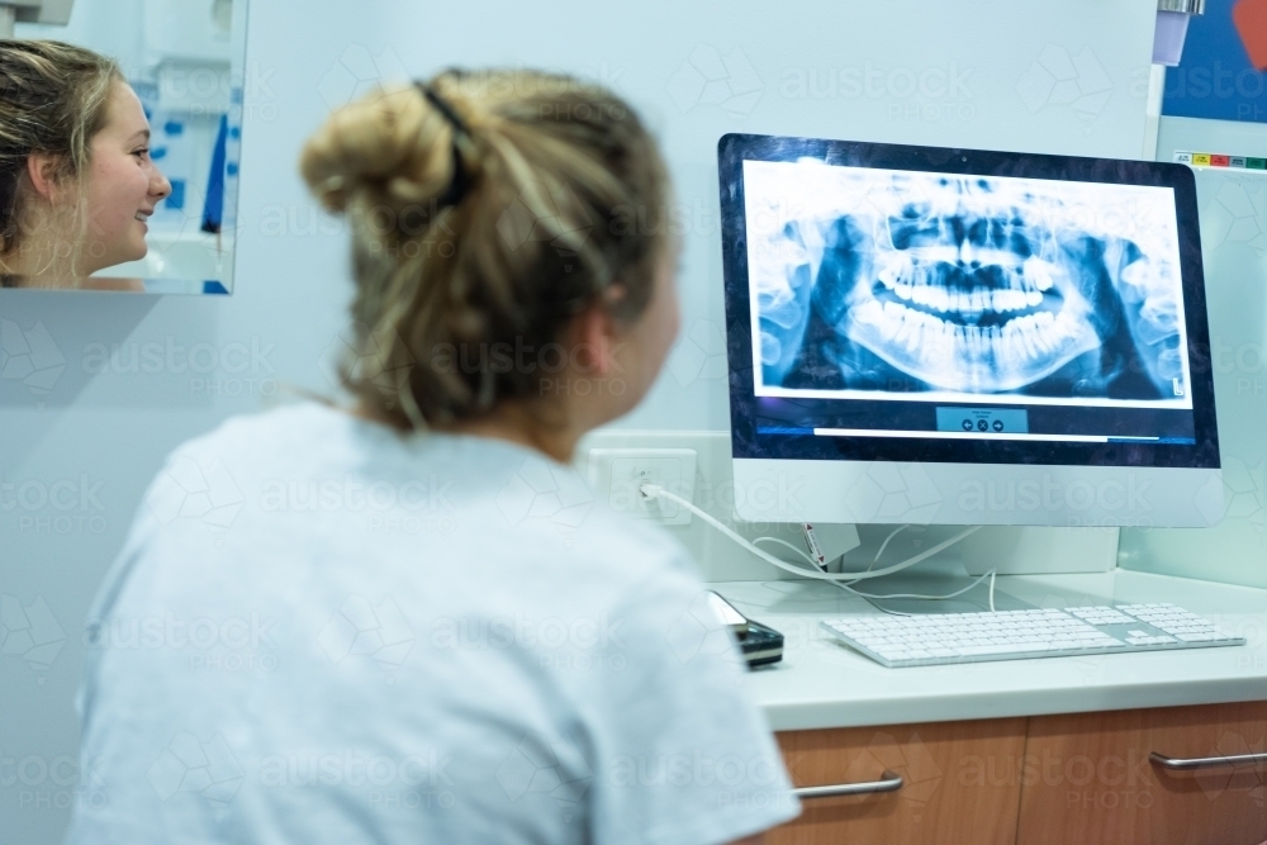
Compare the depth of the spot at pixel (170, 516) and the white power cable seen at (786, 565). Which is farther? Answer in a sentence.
Comparing the white power cable seen at (786, 565) and the spot at pixel (170, 516), the more distant object is the white power cable seen at (786, 565).
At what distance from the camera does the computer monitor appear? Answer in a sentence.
The depth at the computer monitor is 2.00 metres.
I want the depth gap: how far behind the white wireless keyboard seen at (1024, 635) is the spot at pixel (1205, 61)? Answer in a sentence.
Along the optical axis, the spot at pixel (1205, 61) is offset behind the white wireless keyboard seen at (1024, 635) by 0.48 metres.
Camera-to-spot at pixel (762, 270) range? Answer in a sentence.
The camera sees the spot at pixel (762, 270) at a depth of 1.95 metres.
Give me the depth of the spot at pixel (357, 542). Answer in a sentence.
The range from the camera to the spot at pixel (357, 542) is 1.30 metres.
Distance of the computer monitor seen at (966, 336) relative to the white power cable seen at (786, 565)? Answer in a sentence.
The estimated distance from the computer monitor seen at (966, 336) to the white power cable seen at (786, 565) is 0.31 metres.
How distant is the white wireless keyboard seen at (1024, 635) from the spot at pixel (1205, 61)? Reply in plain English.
Straight-line distance, the spot at pixel (1205, 61) to the white wireless keyboard seen at (1024, 635): 0.86 metres.
